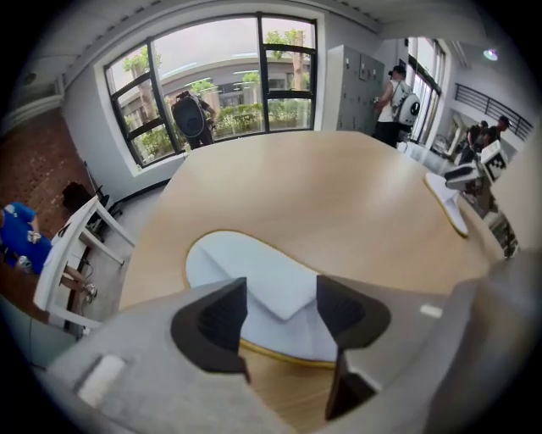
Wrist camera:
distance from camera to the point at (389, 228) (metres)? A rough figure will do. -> 0.17 m.
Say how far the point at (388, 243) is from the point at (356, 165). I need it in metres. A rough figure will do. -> 0.27 m.
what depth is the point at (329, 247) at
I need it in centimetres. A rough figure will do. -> 16 cm.
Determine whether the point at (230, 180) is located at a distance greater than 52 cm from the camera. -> Nope.
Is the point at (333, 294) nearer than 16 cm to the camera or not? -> Yep.
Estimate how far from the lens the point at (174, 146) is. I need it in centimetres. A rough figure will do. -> 164 cm.
